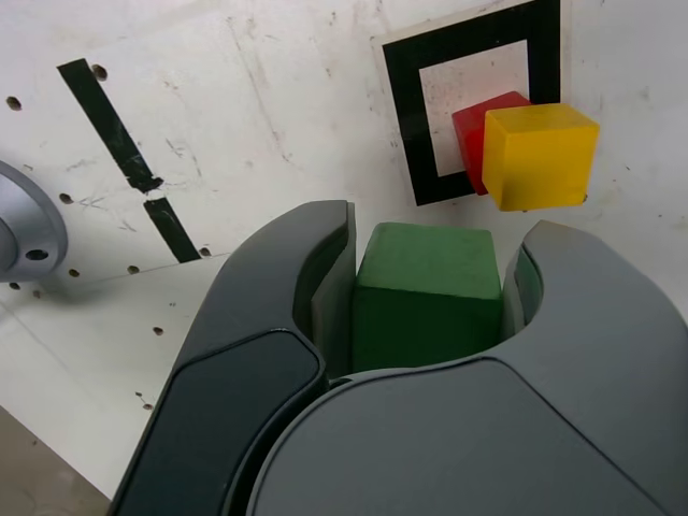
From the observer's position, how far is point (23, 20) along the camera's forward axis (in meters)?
0.235

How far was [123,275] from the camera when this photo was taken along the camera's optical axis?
34.0 centimetres

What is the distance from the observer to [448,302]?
4.06 inches

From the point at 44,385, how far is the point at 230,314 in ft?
1.505

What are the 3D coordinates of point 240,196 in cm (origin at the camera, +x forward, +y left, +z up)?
(29.5, 7.1, 4.4)

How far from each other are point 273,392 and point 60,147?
0.293 meters

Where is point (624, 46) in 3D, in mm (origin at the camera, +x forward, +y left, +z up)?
(231, -157, 118)

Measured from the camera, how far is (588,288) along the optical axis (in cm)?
7.7

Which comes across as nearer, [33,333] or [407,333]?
[407,333]

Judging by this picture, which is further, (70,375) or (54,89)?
(70,375)

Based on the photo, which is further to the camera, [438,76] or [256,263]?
[438,76]

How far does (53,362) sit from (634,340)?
1.569 ft

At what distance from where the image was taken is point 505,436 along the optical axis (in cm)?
5.5

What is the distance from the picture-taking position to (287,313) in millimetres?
79

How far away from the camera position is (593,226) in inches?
11.50

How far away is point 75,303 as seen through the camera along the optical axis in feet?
1.181

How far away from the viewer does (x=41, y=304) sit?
362 mm

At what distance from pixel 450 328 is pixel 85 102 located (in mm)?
270

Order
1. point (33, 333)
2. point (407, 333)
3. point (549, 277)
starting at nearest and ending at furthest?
point (549, 277), point (407, 333), point (33, 333)

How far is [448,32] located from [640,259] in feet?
0.710

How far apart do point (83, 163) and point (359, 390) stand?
29.8 centimetres

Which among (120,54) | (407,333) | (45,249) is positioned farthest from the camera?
(45,249)

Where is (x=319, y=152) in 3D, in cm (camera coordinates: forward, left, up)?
(27.4, 1.4, 6.9)
